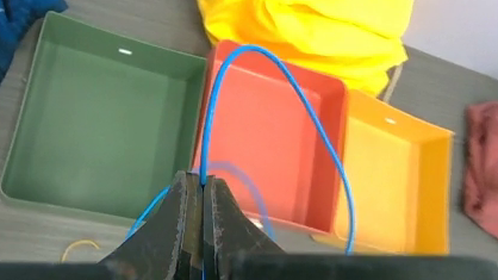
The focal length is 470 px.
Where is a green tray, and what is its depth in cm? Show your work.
Pixel: (106, 128)
Edges: (84, 213), (131, 38)
Span in the image = √((131 - 84)² + (213 - 38)²) = 181 px
Actual span ≈ 19.8 cm
Depth = focal length · actual span / span in the image = 470 · 19.8 / 181 = 51.4 cm
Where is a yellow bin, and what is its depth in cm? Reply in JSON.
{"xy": [397, 156], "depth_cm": 70.0}
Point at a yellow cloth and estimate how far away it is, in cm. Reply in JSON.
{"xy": [336, 23], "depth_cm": 57.9}
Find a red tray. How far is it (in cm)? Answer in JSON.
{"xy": [265, 134], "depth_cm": 60.9}
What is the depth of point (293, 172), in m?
0.613
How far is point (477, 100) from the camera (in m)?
0.815
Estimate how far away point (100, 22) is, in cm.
57.5
